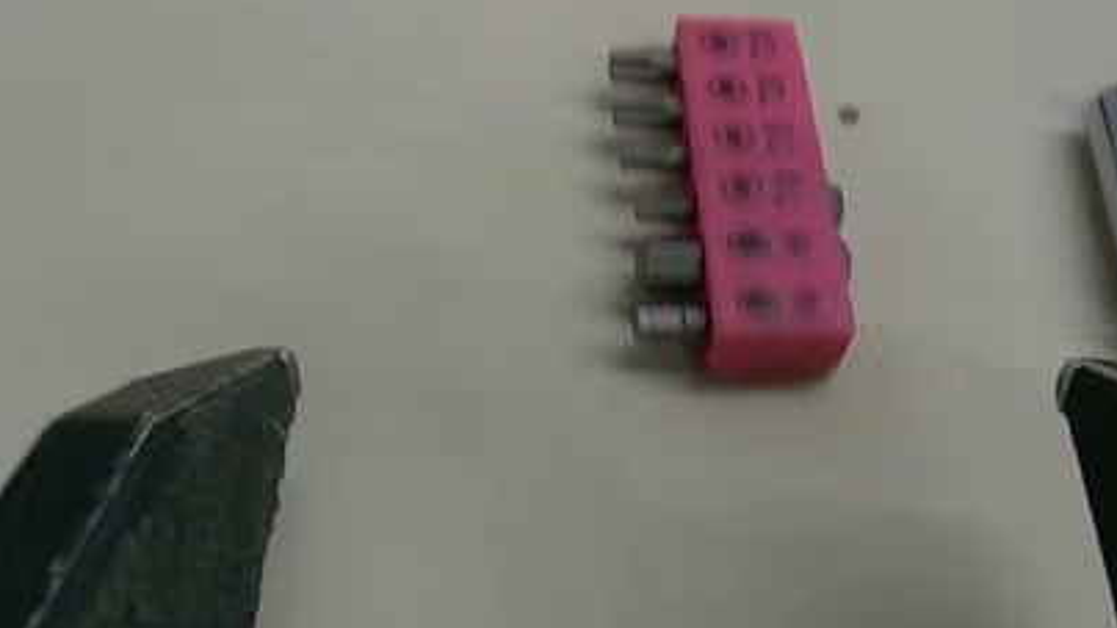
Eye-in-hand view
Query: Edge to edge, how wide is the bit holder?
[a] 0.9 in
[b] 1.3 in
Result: a
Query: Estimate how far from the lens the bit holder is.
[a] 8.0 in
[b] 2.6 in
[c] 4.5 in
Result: c
